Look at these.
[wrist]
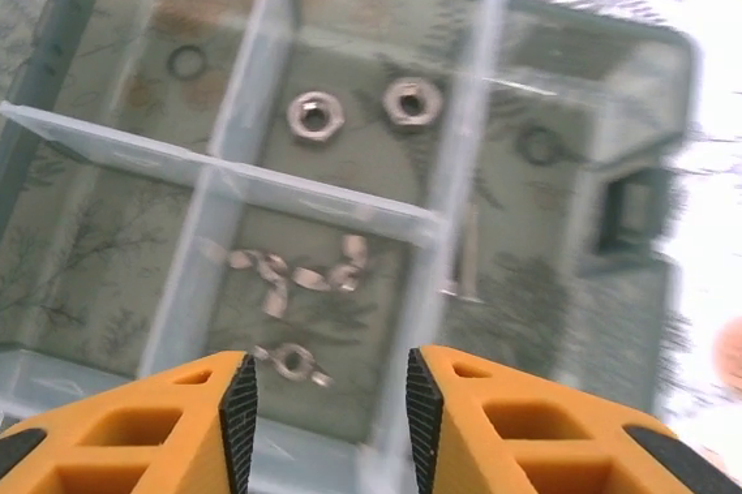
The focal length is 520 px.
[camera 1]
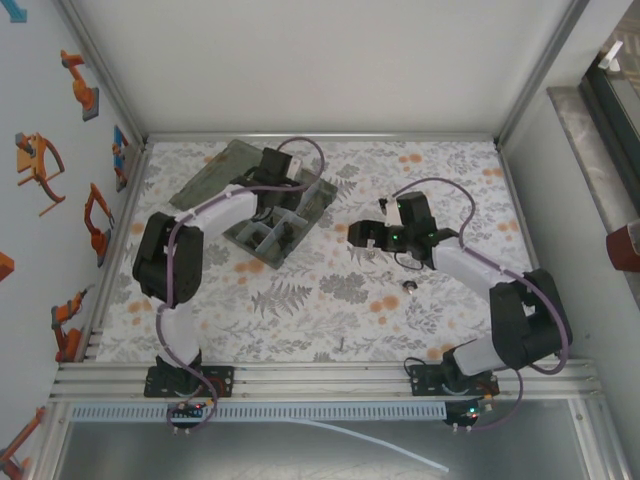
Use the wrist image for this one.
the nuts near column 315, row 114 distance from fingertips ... 0.122 m
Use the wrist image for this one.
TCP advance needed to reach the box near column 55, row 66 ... 0.096 m
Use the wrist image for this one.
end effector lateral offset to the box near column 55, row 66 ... left: 0.090 m
